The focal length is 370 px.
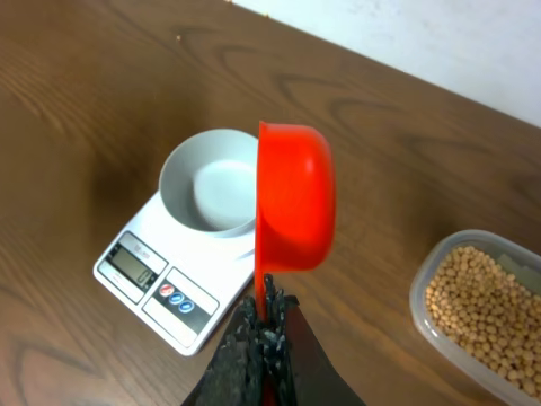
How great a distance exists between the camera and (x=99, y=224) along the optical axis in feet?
1.45

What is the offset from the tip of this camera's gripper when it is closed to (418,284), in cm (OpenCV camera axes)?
(13.2, 3.6, 22.6)

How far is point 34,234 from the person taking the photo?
0.44 meters

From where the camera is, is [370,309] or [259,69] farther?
[259,69]

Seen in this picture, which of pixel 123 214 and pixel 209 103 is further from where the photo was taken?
pixel 209 103

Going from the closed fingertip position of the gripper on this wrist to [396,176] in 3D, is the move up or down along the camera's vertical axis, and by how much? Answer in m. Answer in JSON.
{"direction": "up", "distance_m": 0.067}

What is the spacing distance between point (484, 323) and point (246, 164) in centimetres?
27.2

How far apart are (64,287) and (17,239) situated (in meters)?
0.10

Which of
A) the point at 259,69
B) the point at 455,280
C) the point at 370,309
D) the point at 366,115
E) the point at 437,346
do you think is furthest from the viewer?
the point at 259,69

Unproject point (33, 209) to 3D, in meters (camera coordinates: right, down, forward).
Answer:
(-0.306, 0.008, 0.456)

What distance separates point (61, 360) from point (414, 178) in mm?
444

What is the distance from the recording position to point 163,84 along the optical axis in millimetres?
540

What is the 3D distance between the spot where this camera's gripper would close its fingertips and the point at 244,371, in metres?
0.03

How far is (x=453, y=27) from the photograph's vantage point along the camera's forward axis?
1.441ft

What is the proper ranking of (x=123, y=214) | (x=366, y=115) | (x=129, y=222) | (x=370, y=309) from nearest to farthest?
1. (x=370, y=309)
2. (x=129, y=222)
3. (x=123, y=214)
4. (x=366, y=115)

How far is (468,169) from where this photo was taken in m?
0.45

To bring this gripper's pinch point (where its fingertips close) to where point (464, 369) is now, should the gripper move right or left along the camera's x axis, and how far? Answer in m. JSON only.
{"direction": "right", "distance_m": 0.157}

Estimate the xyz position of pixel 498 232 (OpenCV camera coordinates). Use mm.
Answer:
(252, 33, 412)

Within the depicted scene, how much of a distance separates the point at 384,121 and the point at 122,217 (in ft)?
1.18

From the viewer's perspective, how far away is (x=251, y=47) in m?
0.56

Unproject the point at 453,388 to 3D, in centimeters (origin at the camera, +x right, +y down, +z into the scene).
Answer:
(17.1, 17.3, 34.7)

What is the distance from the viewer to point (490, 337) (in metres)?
0.31

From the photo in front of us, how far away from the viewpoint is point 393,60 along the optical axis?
0.52m

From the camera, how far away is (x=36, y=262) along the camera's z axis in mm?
423

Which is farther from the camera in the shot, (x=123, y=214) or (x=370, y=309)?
(x=123, y=214)

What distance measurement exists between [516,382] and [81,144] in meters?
0.55

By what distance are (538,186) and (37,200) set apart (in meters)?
0.62
